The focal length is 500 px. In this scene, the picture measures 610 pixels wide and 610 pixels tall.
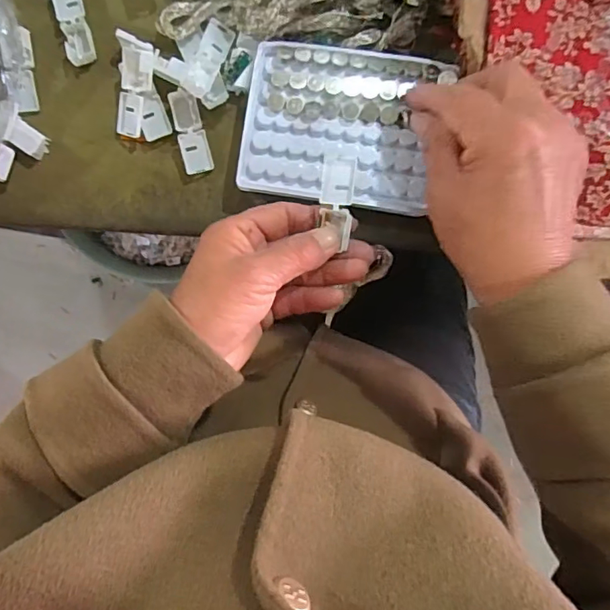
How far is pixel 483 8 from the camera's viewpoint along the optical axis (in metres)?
0.316

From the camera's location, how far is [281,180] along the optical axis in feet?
1.113

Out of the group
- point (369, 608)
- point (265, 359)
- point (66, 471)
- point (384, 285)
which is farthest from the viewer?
point (384, 285)

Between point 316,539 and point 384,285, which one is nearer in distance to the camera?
point 316,539

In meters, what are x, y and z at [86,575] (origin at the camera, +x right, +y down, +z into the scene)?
(-0.086, 0.107, 0.183)

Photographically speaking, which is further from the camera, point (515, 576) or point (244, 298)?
point (244, 298)

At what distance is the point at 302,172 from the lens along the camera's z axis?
13.30 inches

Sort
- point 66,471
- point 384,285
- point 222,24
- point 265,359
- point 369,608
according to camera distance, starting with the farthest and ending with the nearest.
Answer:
1. point 384,285
2. point 265,359
3. point 222,24
4. point 66,471
5. point 369,608

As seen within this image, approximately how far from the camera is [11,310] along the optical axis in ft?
3.351

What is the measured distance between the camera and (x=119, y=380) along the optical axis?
0.253m

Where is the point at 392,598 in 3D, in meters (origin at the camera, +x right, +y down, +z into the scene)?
(0.031, 0.110, 0.190)

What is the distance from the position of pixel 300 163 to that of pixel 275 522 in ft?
0.737

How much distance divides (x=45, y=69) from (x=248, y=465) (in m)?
0.310

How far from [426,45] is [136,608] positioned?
0.371 meters

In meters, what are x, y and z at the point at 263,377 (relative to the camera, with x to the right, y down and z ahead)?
(-0.035, 0.058, 0.391)

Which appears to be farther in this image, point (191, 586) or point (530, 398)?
point (530, 398)

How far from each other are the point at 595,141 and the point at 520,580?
0.274m

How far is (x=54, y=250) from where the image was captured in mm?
1032

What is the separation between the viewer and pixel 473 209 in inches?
10.92

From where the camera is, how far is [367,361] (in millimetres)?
425

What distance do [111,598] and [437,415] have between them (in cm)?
27.3

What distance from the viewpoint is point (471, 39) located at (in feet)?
1.036

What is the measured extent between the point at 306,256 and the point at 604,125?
0.690 feet
